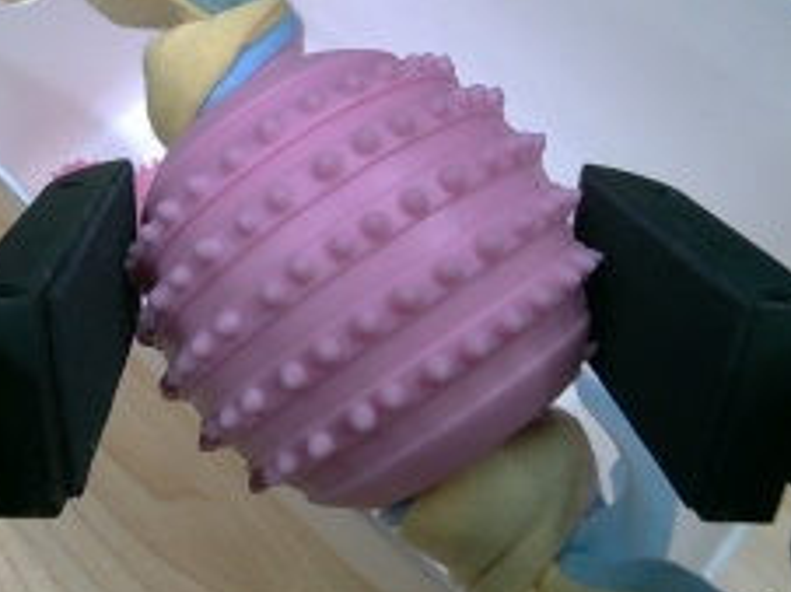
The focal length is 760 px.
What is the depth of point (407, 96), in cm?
8.7
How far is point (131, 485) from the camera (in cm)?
28.1
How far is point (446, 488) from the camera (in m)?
0.09
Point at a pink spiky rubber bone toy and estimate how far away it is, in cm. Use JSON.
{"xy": [358, 257], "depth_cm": 7.9}
